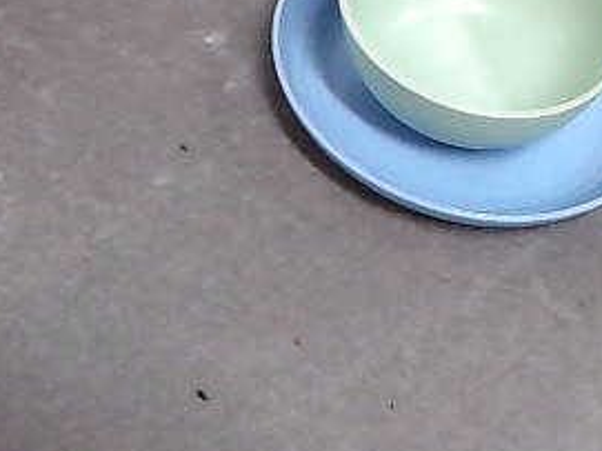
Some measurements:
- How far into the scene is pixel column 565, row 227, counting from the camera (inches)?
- 18.2 inches
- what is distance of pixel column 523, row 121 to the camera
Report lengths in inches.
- 17.1 inches
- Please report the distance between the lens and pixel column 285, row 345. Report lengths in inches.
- 16.4 inches
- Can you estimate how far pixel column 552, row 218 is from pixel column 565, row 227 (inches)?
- 1.0 inches
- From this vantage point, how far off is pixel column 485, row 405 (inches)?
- 16.0 inches
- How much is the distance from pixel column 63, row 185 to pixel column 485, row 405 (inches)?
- 8.0 inches
